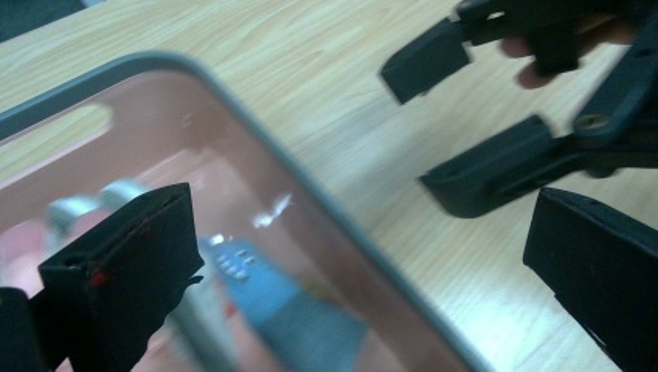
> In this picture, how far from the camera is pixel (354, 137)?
11.1 inches
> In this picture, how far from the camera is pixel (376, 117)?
11.5 inches
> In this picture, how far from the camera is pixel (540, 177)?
4.0 inches
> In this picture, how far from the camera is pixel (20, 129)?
6.8 inches
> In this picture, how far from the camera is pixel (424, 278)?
9.2 inches
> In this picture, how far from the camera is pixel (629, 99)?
3.5 inches
